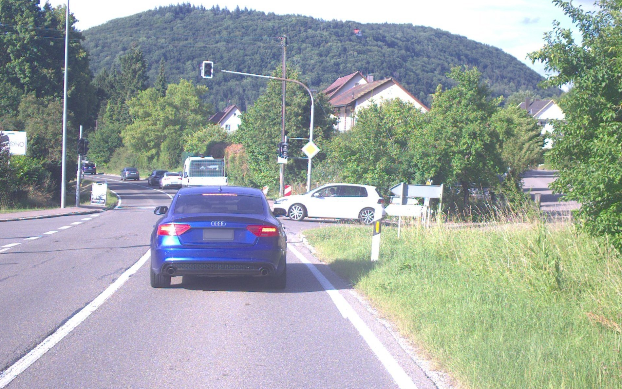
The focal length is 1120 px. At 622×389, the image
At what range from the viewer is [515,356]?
332 inches

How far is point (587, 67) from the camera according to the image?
50.3 feet

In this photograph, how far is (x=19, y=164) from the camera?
153 ft

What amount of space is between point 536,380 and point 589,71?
8.58m

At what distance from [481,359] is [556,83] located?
8119 millimetres

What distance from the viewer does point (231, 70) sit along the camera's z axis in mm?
49141

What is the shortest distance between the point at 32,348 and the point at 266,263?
4.71 m

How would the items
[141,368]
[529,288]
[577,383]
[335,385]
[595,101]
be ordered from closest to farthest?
[577,383]
[335,385]
[141,368]
[529,288]
[595,101]

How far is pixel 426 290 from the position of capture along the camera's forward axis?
13437 mm

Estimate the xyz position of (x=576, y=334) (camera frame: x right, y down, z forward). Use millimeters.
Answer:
(2399, 1250, 10128)

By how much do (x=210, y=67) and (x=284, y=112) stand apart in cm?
2313

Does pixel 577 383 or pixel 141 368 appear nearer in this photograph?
pixel 577 383

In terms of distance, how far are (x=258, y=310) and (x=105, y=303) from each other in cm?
184

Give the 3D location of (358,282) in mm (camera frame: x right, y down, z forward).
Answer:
(677, 1254, 16171)

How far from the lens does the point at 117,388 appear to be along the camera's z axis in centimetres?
810

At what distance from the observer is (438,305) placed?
12002 mm

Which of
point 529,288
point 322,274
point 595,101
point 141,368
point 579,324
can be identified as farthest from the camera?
point 322,274

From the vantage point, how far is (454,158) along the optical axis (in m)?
45.6

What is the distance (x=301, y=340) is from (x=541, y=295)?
3.86 metres

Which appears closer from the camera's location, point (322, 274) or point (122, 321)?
point (122, 321)

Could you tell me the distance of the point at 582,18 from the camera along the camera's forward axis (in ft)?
50.4

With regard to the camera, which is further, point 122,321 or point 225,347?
point 122,321

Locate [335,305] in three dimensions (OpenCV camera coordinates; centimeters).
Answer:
(29, 131, 1340)
